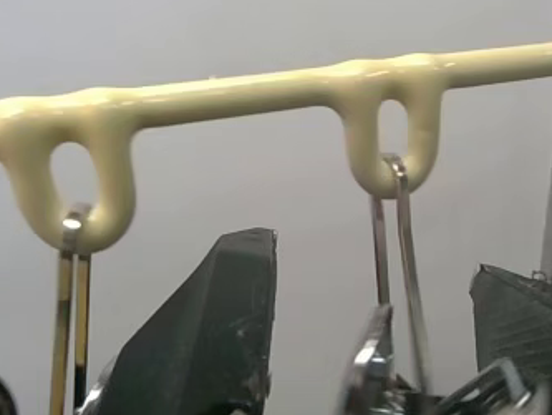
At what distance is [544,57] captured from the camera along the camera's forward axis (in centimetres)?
14.1

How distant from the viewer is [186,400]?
2.54 inches

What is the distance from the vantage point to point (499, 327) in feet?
0.28

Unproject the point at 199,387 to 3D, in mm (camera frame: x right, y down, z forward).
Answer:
(-8, 18, 66)

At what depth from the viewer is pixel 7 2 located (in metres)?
0.72

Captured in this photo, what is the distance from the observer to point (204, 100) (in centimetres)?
11.0

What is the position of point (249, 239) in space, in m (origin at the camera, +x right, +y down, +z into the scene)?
(-0.004, 0.005, 0.100)

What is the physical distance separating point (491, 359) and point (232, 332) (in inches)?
1.44

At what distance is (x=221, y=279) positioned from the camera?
0.08m

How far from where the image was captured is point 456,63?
0.13 metres

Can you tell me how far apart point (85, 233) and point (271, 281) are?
1.68 inches

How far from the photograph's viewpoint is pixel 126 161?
0.365 feet

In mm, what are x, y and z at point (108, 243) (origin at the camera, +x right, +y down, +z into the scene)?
(-29, 6, 118)

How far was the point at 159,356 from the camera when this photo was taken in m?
0.07
